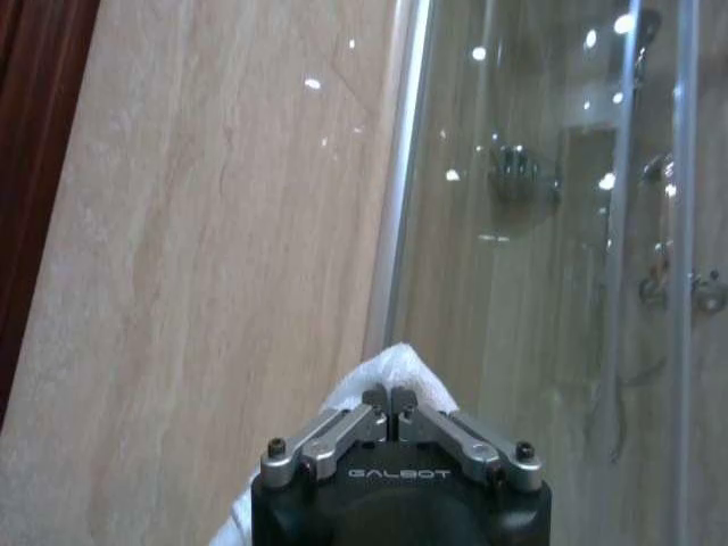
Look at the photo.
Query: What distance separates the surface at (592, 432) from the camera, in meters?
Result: 0.514 meters.
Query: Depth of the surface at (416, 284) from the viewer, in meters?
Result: Its depth is about 0.678 meters.
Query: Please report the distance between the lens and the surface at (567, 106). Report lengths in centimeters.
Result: It's roughly 61.9 centimeters from the lens.
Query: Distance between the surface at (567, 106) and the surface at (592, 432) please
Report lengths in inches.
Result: Just about 15.5 inches.
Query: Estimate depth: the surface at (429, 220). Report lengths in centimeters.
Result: 69.2 centimeters from the camera.
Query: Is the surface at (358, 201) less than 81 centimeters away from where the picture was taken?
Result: Yep
